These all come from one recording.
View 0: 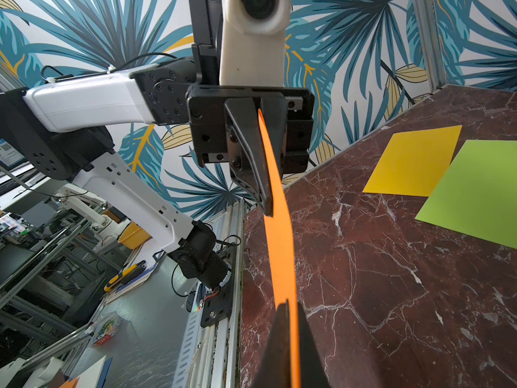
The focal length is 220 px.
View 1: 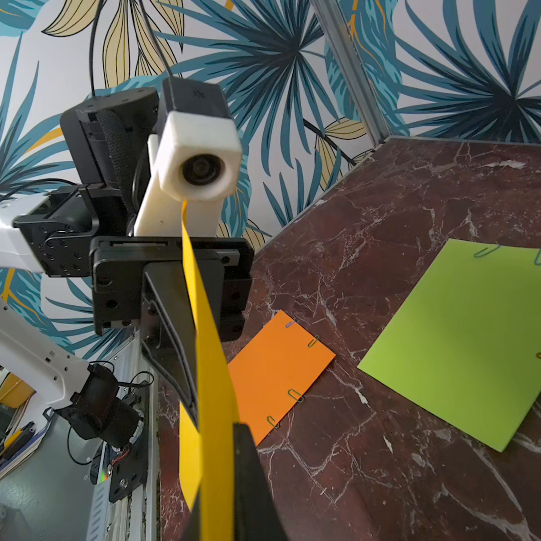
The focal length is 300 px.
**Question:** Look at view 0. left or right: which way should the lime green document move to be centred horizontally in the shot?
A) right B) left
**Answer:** B) left

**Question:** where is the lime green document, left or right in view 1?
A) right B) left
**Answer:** A) right

